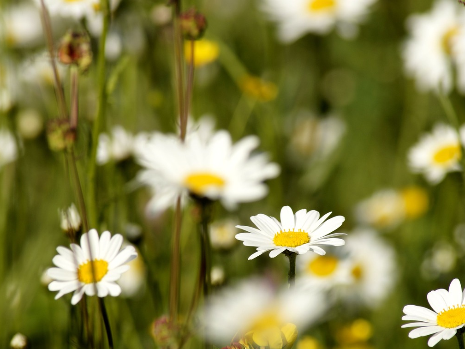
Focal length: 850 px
### The unopened bud located at column 75, row 50 to the white flower in background located at column 204, row 168, how far, in centimeters? Roughly is fine. Don't use digits.
Six centimetres.

### Can you tell how far the white flower in background located at column 204, row 168 is from the camera, in centimeters? Roughly is fine. Don't use digits.
Twenty-nine centimetres.

### distance camera the unopened bud located at column 75, row 50
Give it in centimeters. Roughly is fine. Don't use digits.
Thirty centimetres.

### Which one is closer to the lens, the yellow pollen disc located at column 203, row 182 or the spot at pixel column 317, row 281, in this image?
The yellow pollen disc located at column 203, row 182.

### Distance between the spot at pixel column 54, row 131 and the yellow pollen disc located at column 203, row 182 please
Give it in centimeters. Roughly is fine. Don't use digits.
Five centimetres.

### How much distance separates the camera from the spot at pixel column 115, row 252, in centimeters? Roughly is fine. Don't use digits.
Twenty-eight centimetres.

